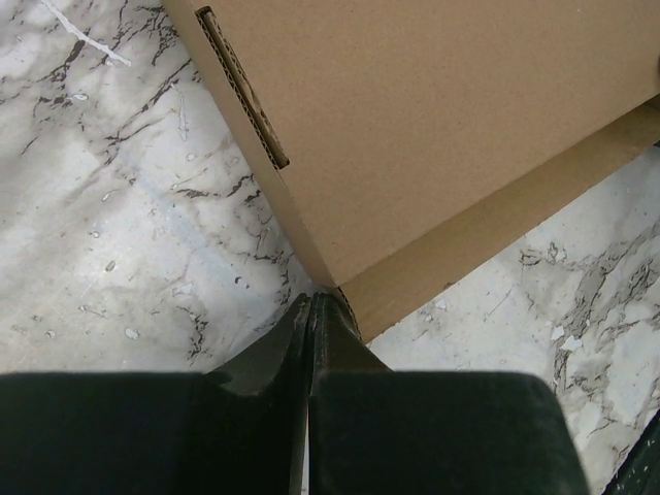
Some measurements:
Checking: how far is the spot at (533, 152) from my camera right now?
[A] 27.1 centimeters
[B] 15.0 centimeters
[B] 15.0 centimeters
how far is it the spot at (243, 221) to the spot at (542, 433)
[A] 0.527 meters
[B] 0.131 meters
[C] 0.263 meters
[B] 0.131 meters
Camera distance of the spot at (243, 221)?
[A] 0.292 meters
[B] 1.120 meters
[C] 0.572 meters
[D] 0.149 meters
[D] 0.149 meters
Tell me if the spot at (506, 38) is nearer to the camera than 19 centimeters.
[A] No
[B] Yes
[B] Yes
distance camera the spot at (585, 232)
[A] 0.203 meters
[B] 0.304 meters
[A] 0.203 meters
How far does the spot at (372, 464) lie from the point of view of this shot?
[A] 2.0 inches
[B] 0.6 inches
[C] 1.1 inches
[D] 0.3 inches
[C] 1.1 inches
